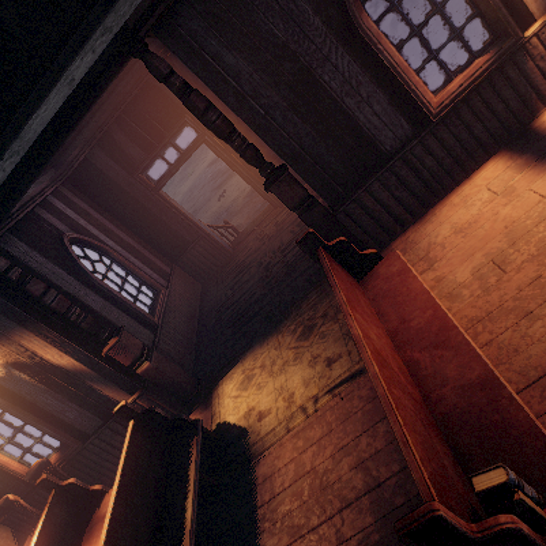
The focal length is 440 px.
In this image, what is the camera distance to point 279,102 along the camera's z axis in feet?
15.5

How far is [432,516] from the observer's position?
190 cm

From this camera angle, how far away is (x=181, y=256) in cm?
987

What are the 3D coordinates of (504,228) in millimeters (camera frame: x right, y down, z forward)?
(2273, -464, 4432)

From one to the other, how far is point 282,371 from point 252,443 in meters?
0.93

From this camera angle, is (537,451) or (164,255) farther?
(164,255)

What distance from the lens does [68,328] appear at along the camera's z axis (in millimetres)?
6130

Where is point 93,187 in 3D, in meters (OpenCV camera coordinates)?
(-3.84, -1.84, 8.93)

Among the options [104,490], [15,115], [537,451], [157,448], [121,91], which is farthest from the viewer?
[121,91]

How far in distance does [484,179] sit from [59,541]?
6718 millimetres

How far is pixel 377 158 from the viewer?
5165mm

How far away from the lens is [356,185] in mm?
5302

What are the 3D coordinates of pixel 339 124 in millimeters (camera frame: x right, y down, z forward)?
(750, -1712, 4922)

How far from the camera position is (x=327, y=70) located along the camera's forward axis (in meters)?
4.62

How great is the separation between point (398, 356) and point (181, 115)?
6.74 meters

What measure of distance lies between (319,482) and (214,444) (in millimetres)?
1980

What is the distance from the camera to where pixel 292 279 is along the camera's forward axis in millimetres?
6981

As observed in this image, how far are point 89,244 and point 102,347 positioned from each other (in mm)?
2340

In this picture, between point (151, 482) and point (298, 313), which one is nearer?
point (151, 482)

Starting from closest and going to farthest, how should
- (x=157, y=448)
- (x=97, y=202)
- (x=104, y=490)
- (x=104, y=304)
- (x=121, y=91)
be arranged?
(x=157, y=448) < (x=104, y=490) < (x=104, y=304) < (x=121, y=91) < (x=97, y=202)

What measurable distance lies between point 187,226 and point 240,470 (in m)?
5.76

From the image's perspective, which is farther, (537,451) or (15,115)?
(15,115)

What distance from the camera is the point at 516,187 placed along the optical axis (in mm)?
4650
